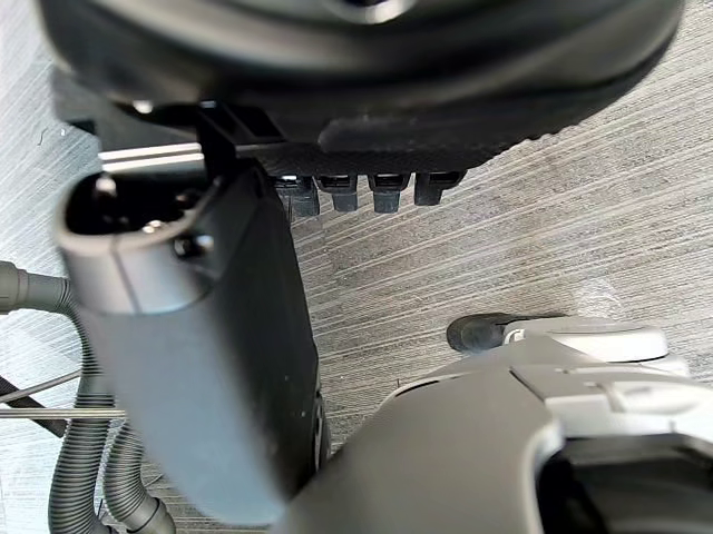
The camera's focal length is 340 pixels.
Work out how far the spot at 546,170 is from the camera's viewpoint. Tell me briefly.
Roughly 57.1 centimeters.
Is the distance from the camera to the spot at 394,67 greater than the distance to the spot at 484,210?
No
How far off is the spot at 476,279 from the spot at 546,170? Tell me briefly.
Around 21.6 centimeters, point to point.
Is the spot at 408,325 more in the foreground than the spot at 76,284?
No
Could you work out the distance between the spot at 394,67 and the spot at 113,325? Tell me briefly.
5.0 centimeters
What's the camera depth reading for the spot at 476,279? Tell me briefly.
Depth: 61.2 centimeters.
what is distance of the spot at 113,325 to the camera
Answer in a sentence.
The camera is 4.4 centimeters from the spot at 113,325.
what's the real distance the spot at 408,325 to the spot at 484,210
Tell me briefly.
Around 25.7 centimeters, point to point.
